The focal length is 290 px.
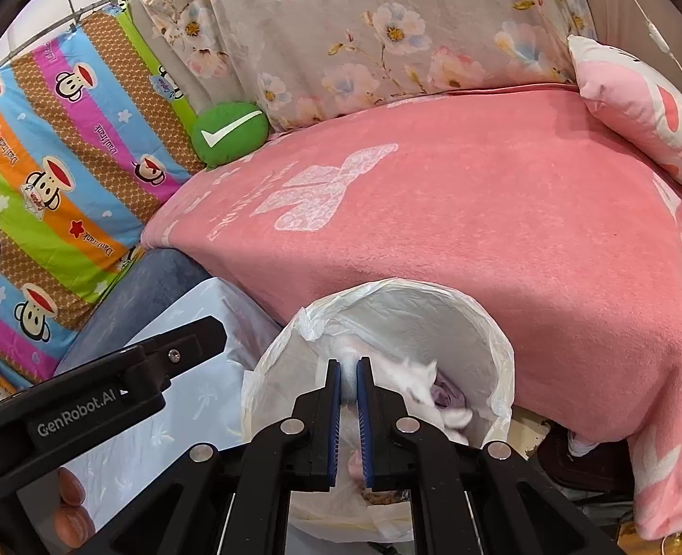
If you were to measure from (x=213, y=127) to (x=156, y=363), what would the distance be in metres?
1.30

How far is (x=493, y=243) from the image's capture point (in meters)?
0.26

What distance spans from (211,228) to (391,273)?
453 mm

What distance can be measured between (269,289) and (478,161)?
406mm

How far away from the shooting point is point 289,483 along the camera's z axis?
0.202 ft

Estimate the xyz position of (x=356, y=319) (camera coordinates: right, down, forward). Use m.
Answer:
(0.018, 0.048, 0.335)

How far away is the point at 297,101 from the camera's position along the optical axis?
97.3 cm

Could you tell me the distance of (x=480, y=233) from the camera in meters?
0.27

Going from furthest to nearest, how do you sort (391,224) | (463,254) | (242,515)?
1. (391,224)
2. (463,254)
3. (242,515)

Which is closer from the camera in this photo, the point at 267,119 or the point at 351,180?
the point at 351,180

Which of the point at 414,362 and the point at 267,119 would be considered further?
the point at 267,119

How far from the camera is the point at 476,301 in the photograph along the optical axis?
0.25 meters

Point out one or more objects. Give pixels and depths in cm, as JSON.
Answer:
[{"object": "bin", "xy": [499, 350], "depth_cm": 20.1}]

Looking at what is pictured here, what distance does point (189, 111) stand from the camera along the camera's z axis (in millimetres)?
1057

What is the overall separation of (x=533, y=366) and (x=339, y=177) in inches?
16.53

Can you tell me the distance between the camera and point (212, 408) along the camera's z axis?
29.6cm

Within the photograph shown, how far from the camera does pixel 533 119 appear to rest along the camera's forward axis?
1.312 feet

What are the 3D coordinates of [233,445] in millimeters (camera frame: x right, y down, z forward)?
(-111, 168, 248)
